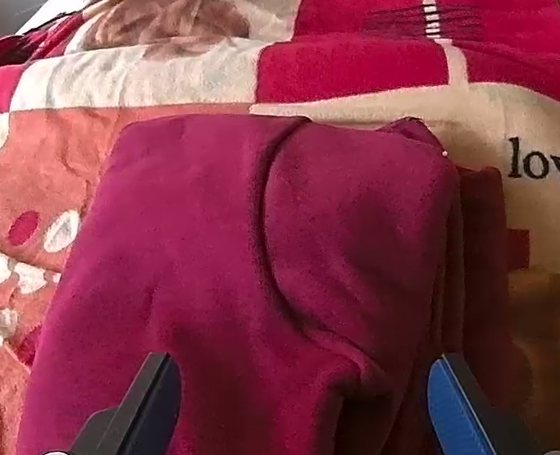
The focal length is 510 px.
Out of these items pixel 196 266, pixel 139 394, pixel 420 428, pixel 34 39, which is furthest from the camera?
pixel 34 39

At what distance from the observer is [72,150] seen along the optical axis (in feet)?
1.28

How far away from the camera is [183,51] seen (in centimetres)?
40.7

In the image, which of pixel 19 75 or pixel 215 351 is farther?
pixel 19 75

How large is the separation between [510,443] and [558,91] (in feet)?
0.90

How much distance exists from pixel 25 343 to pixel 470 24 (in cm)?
43.8

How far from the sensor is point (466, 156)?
0.874ft

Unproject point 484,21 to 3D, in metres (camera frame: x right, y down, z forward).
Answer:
(0.184, -0.188, 0.407)

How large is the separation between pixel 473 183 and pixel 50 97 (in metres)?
0.36

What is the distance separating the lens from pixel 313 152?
8.91 inches

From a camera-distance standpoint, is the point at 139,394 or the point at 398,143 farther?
the point at 398,143

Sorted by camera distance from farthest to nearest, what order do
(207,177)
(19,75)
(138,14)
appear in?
1. (138,14)
2. (19,75)
3. (207,177)

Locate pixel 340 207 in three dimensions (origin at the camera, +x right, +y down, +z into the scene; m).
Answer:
(0.024, -0.008, 0.199)

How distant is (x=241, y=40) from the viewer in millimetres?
405

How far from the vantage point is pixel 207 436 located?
155 millimetres

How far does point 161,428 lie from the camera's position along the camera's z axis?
101 mm

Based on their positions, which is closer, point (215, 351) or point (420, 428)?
point (420, 428)

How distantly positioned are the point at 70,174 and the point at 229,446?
295 mm

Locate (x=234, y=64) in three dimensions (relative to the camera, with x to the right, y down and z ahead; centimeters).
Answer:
(-3.4, -12.0, 36.0)

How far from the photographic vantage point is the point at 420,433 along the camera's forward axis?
0.15 m

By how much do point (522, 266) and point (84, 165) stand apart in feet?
1.05

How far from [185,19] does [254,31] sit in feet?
0.25

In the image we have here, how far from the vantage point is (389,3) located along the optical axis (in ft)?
1.51
